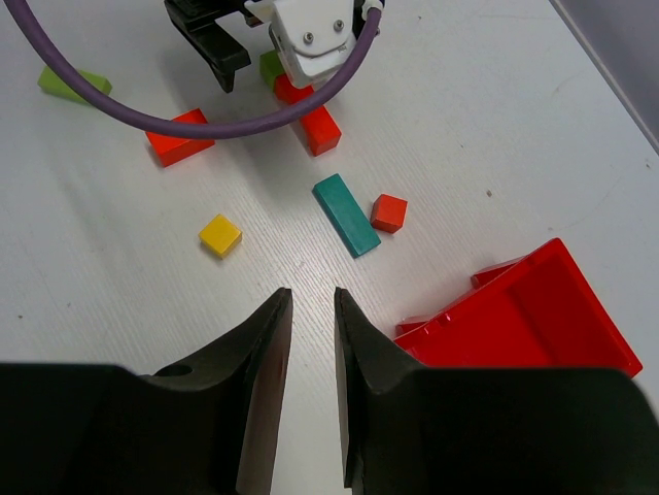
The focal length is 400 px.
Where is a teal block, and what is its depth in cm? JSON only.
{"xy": [333, 195], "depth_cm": 36.1}
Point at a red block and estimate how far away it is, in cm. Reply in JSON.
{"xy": [170, 150], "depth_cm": 33.3}
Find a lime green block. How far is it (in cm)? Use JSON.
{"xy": [271, 66], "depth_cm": 36.2}
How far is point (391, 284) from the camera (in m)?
0.365
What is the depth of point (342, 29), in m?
0.229
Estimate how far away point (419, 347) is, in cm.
35.6
